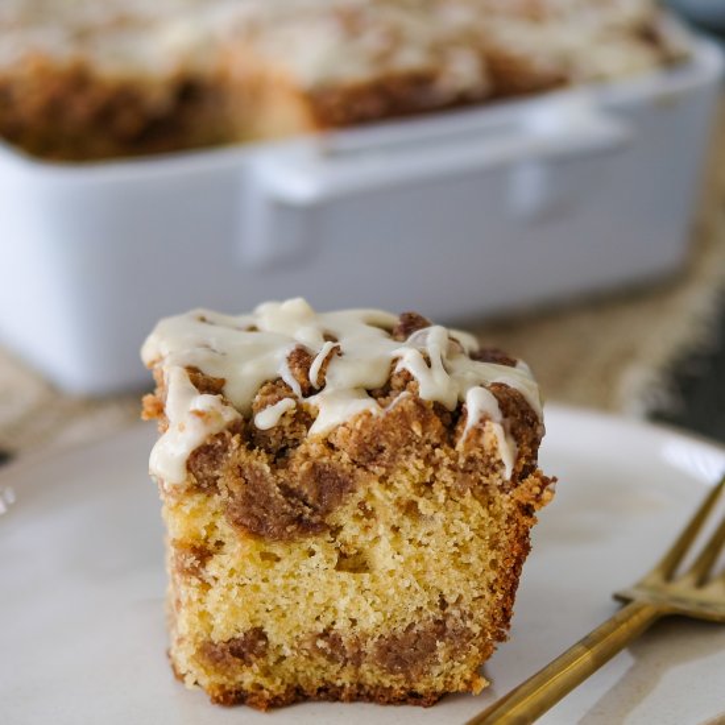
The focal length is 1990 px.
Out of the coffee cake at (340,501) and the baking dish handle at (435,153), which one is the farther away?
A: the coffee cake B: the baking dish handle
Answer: B
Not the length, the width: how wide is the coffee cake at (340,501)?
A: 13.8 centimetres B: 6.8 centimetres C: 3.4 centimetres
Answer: B
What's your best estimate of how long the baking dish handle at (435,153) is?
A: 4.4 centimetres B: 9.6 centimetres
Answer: B
